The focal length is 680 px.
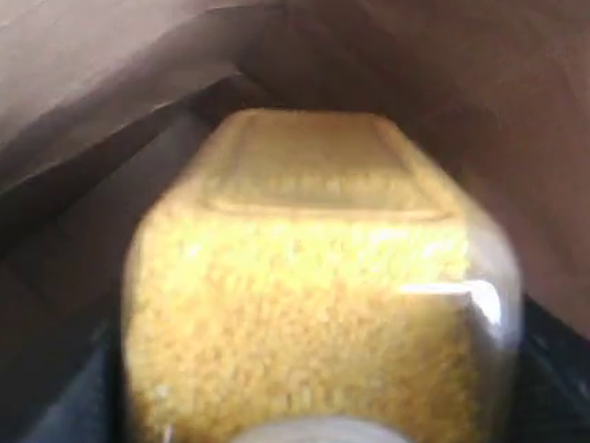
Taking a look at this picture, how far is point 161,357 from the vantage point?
0.09 metres

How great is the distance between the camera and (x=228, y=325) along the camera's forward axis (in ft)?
0.27

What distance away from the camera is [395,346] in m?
0.09

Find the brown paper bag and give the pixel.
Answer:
(516, 72)

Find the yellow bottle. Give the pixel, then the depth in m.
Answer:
[317,318], 0.084 m

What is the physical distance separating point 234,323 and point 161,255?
0.01 meters

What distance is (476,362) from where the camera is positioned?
8.7 centimetres

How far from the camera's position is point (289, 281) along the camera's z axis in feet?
0.27

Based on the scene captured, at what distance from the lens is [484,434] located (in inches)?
3.55

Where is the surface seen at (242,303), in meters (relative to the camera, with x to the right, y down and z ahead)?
(-0.006, 0.010, 0.083)

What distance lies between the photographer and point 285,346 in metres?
0.08

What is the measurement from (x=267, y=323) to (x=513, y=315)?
0.03 m

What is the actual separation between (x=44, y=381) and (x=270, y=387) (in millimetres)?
26

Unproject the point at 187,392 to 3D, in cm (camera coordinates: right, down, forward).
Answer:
(-1.3, 2.1, 8.5)

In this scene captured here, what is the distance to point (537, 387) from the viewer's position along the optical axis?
0.09 metres
